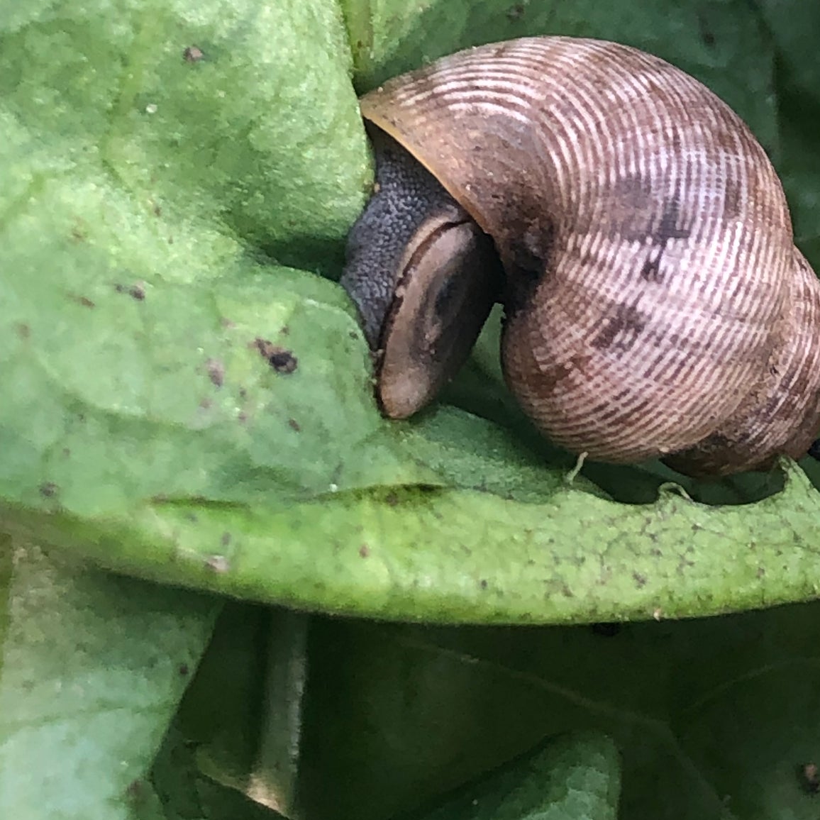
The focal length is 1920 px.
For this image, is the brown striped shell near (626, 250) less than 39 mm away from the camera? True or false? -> false
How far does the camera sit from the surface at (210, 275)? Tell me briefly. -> Approximately 44 mm.
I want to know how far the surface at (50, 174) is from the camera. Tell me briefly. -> Around 42 mm.
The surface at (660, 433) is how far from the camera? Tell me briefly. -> Roughly 50 mm.
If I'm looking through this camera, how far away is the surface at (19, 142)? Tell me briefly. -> Looks like 42 mm.
